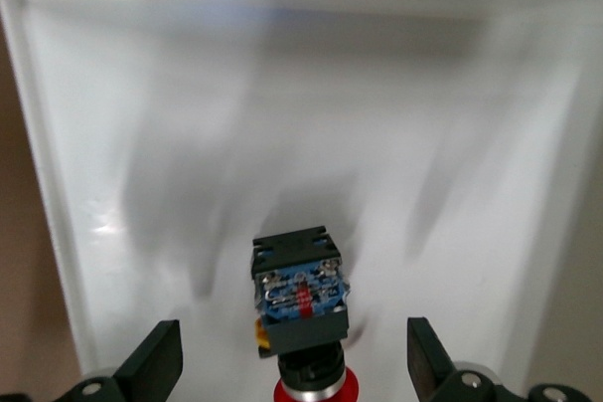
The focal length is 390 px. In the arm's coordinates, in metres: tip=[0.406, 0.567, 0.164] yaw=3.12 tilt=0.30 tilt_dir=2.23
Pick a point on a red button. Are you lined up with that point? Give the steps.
Red button: pixel (305, 312)
Going straight down, the gripper lands at: (294, 325)
Gap right in the image ≈ 0.003 m
Gap up in the image ≈ 0.015 m
Image right, in the arm's axes = (cos(yaw), sin(yaw)) = (cos(3.12), sin(3.12)) = (-1.000, 0.022)
Image up, in the arm's axes = (-sin(yaw), cos(yaw)) = (-0.022, -1.000)
Move = gap right · image right + gap up · image up = 0.003 · (-1.000, 0.022) + 0.015 · (-0.022, -1.000) = (-0.003, -0.015) m
New position = tip + move = (0.406, 0.567) + (-0.003, -0.015) = (0.403, 0.552) m
Length of the move = √((-0.003)² + (-0.015)²) = 0.015 m
Lined up (within 0.02 m)? 0.015 < 0.02, so yes
